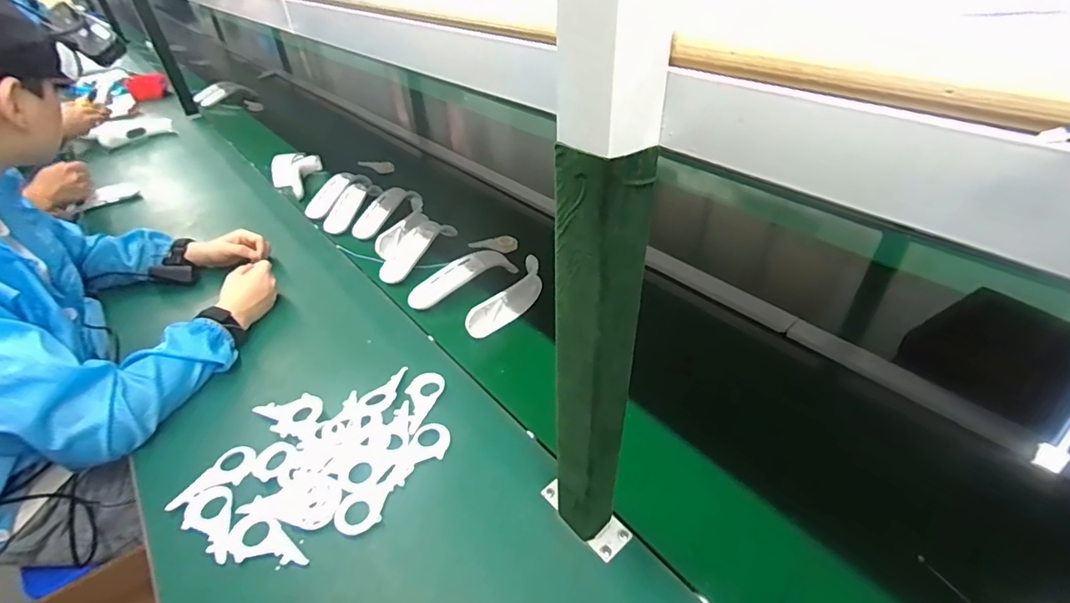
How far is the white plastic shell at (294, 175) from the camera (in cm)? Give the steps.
Opposite edges: (270, 169), (322, 169)
Real size ≈ 13.3 cm
Apparent size = 322 - 270 = 52 px
Focal length ≈ 480 px
Distance from the camera = focal length · real size / apparent size = 480 · 13.3 / 52 = 122.8 cm
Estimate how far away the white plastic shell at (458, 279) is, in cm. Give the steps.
Opposite edges: (407, 300), (508, 259)
Real size ≈ 19.0 cm
Apparent size = √((508 - 407)² + (300 - 259)²) = 109 px
Distance from the camera = focal length · real size / apparent size = 480 · 19.0 / 109 = 83.7 cm
